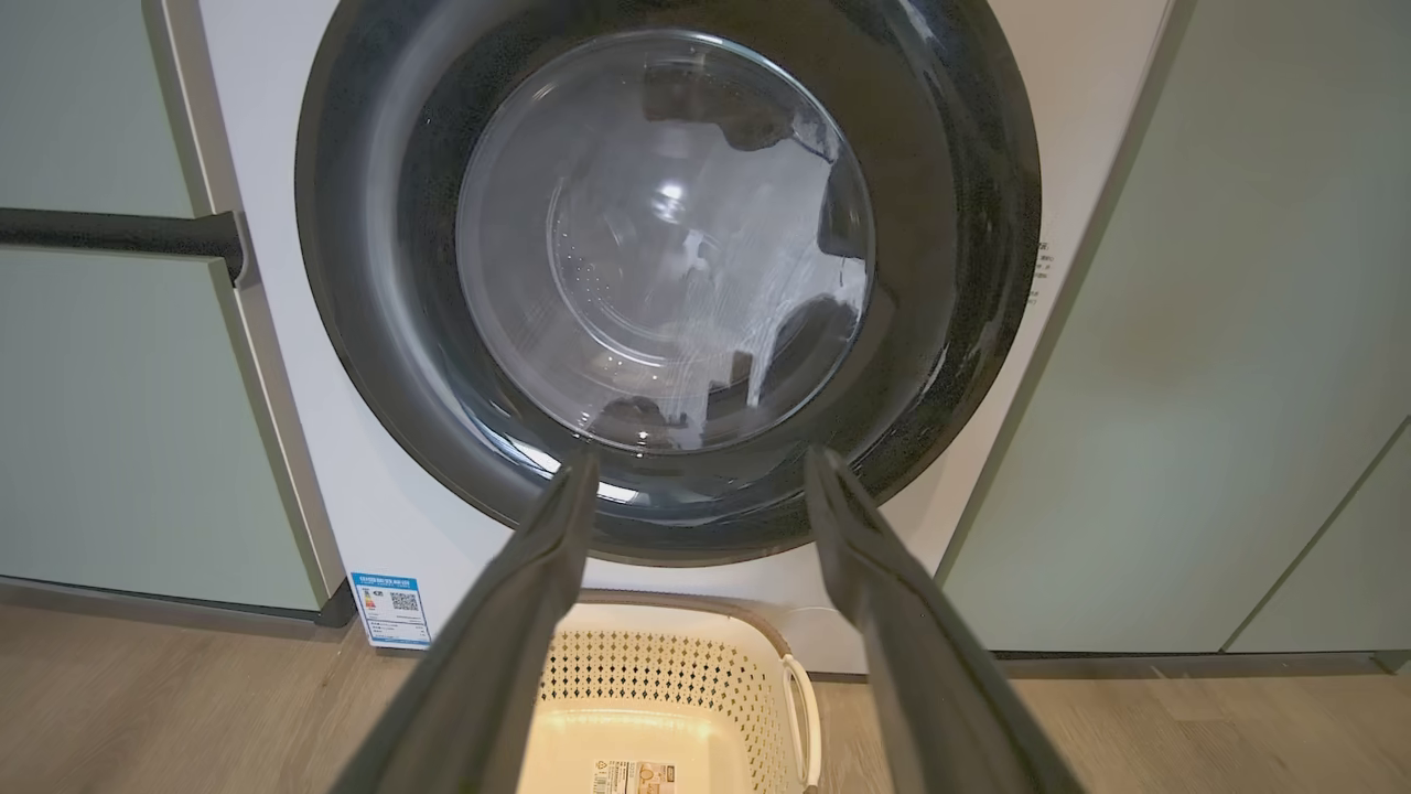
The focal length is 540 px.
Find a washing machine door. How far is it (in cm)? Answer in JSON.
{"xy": [364, 363], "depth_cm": 37.3}
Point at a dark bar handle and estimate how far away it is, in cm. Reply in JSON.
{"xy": [110, 231], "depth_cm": 37.1}
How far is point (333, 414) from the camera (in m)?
0.441
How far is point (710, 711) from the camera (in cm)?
56.6
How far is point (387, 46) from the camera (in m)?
0.291
